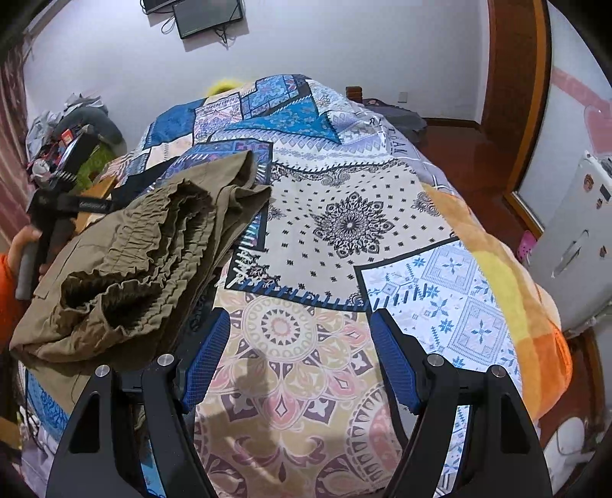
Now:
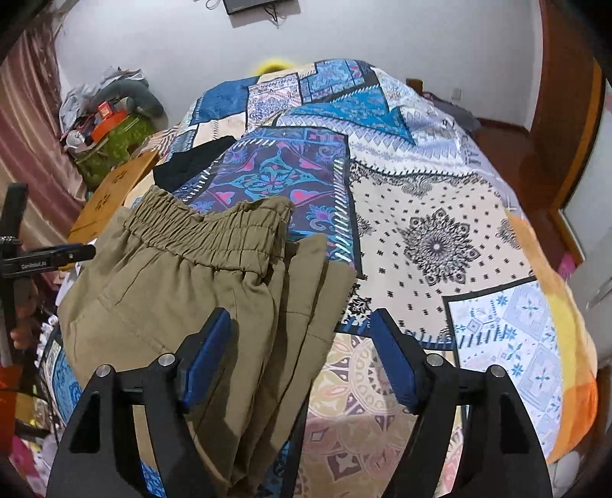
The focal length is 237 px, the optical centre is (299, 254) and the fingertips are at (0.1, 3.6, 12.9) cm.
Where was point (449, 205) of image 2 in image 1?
[362, 188]
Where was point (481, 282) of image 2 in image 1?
[396, 249]
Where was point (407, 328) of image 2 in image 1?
[309, 290]
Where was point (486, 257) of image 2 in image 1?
[401, 227]
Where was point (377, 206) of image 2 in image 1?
[294, 198]
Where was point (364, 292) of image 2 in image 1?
[263, 261]
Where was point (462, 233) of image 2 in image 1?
[375, 210]
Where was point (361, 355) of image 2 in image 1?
[254, 308]
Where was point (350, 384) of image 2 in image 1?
[242, 331]
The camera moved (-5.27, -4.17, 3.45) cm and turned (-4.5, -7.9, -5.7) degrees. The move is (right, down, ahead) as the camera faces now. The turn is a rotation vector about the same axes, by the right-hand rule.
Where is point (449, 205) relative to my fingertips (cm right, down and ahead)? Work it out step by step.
In image 1: (362, 188)
Lens distortion: too large to triangulate
Depth ≈ 25.6 cm
Right of the camera ≈ 19.3 cm
Down from the camera ≈ -6.2 cm
From the fingertips = (right, down, depth) - fingertips = (19.3, -6.2, 25.6) - (0.1, 3.6, 12.9) = (19.2, -9.8, 12.7) cm
Between the fingers? no
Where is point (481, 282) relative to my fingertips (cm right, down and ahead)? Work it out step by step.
In image 1: (396, 249)
Lens distortion: too large to triangulate
Depth ≈ 19.6 cm
Right of the camera ≈ 19.3 cm
Down from the camera ≈ 3.0 cm
From the fingertips = (right, down, depth) - fingertips = (19.3, 3.0, 19.6) - (0.1, 3.6, 12.9) = (19.2, -0.6, 6.7) cm
Between the fingers? no
